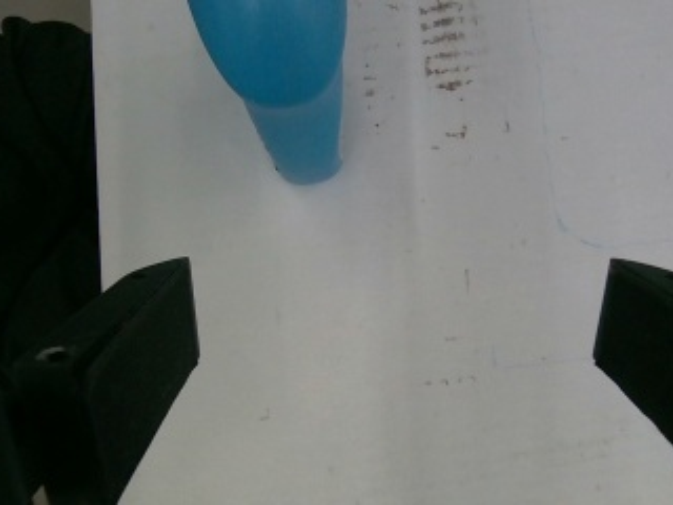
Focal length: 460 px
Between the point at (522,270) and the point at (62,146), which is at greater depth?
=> The point at (62,146)
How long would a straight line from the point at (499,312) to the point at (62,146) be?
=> About 407 mm
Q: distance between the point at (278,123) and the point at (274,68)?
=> About 32 mm
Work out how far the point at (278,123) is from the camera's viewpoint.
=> About 180 mm
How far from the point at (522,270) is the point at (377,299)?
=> About 97 mm
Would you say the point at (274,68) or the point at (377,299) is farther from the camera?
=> The point at (377,299)
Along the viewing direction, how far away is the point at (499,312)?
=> About 294 mm
